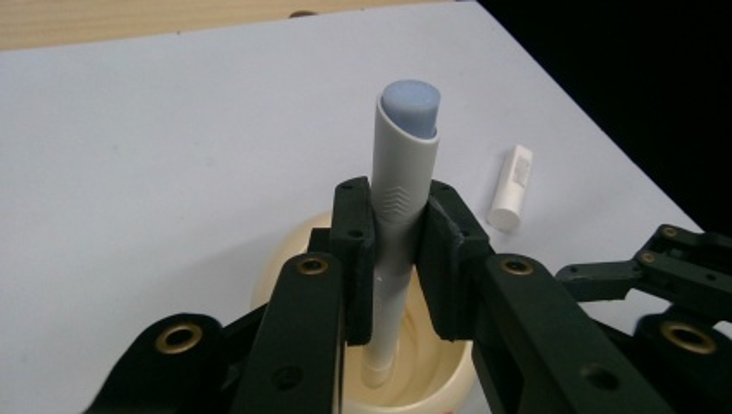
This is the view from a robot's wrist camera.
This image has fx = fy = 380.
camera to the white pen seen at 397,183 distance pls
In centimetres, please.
Its depth is about 9.1 centimetres.
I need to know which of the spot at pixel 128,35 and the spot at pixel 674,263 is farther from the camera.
The spot at pixel 128,35, I'd say.
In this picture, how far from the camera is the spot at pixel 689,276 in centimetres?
Roughly 17.0 centimetres.
